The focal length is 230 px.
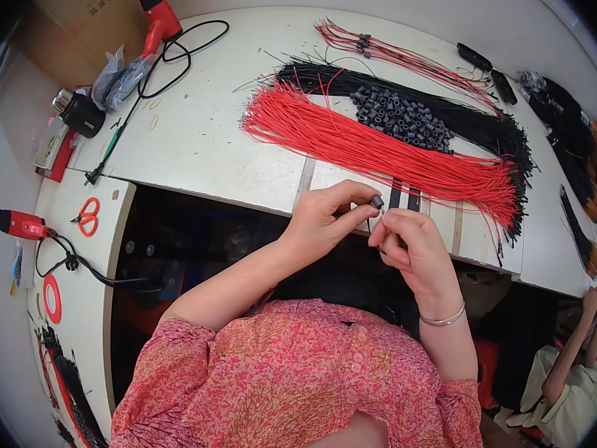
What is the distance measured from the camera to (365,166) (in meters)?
0.311

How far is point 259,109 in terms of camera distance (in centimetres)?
33.2

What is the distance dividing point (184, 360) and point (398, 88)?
50.9 cm

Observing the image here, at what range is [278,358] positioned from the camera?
0.202m

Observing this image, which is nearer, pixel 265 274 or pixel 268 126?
pixel 265 274

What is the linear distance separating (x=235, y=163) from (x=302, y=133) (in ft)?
0.363

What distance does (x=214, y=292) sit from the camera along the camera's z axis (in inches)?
11.10

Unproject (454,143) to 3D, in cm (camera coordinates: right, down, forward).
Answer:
(27.2, -14.4, 31.4)

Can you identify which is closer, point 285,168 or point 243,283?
point 243,283

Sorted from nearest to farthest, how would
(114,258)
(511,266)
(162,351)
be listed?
(162,351) → (511,266) → (114,258)

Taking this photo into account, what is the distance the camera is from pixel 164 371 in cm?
16.1

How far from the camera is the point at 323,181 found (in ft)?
1.039

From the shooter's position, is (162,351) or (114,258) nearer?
(162,351)

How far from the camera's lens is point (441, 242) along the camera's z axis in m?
0.221

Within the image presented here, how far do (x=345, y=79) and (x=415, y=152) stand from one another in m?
0.169

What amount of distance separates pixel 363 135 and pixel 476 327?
40.56 inches

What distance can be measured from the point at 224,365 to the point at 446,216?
0.354 meters

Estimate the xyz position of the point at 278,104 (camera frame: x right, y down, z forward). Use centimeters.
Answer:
(-3.2, -19.0, 32.8)

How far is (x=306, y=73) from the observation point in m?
0.332

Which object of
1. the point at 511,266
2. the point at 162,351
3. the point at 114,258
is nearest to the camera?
the point at 162,351

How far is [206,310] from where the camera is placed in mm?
275

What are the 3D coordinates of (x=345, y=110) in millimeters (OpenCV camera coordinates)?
(76, -187, 340)

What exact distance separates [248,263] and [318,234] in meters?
0.107
